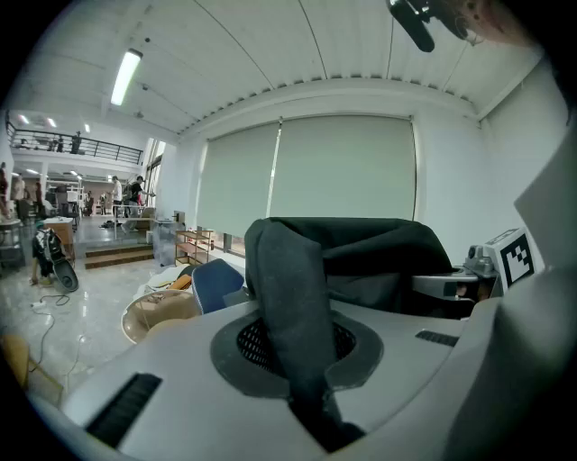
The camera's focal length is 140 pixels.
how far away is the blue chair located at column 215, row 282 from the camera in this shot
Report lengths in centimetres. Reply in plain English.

Somewhere near 76 cm.

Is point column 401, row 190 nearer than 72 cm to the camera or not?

No

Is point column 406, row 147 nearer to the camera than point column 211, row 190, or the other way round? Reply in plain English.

It's point column 406, row 147.

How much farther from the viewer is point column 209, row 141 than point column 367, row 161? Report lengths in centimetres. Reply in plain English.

About 106 cm further away.

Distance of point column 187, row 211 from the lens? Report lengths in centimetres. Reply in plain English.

Maybe 237 cm.

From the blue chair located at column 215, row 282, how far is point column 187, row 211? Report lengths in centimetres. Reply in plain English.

Best guess: 236 cm.

